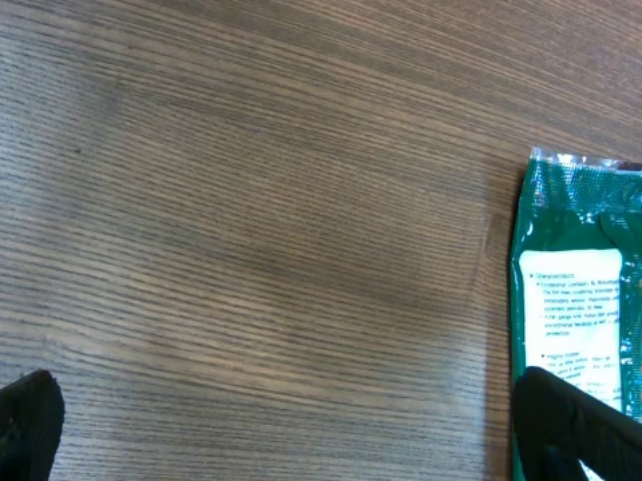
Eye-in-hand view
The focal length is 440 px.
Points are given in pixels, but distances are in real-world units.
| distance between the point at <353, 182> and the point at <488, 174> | 3 in |
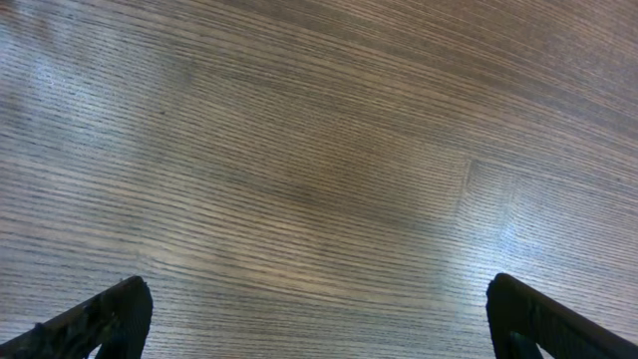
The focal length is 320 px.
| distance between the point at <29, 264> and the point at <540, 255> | 11 in |
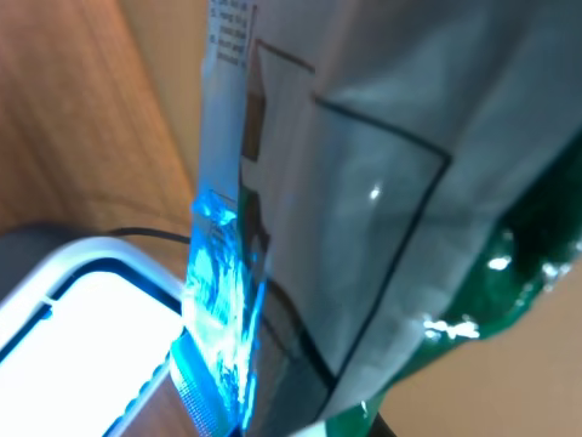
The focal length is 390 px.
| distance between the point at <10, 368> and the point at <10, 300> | 1 in |
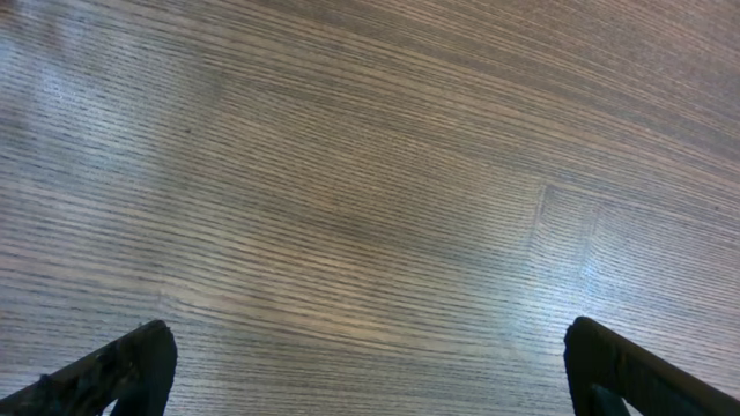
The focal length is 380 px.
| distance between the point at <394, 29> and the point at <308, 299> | 5 in |
